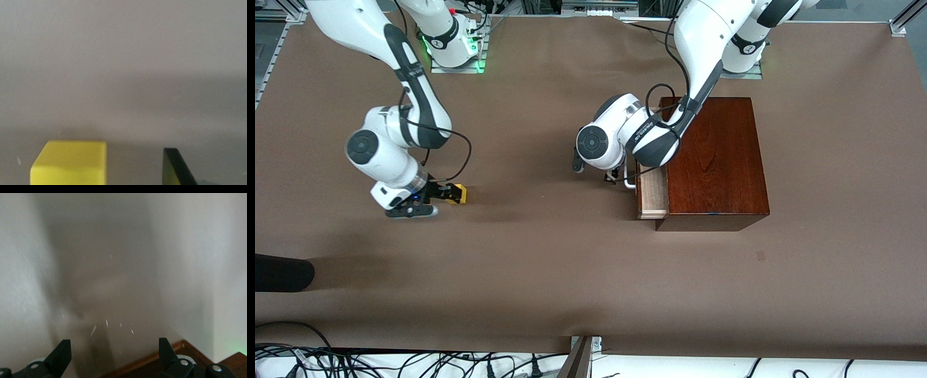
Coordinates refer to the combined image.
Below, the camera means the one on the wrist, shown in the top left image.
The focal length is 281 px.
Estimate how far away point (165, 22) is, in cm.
22.6
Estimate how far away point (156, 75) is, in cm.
23.0
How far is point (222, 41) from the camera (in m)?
0.23
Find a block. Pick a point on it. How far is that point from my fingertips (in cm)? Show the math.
Where the fingertips would meet: at (83, 155), depth ≈ 16.4 cm
Block: at (69, 182), depth ≈ 18.5 cm
Ahead = object depth - fingertip depth = 18.5 - 16.4 = 2.1 cm
Right of the fingertips ≈ -1.0 cm
Down from the fingertips ≈ 2.6 cm
Distance = sqrt(ahead^2 + right^2 + down^2) = sqrt(2.1^2 + (-1.0)^2 + 2.6^2) = 3.5 cm
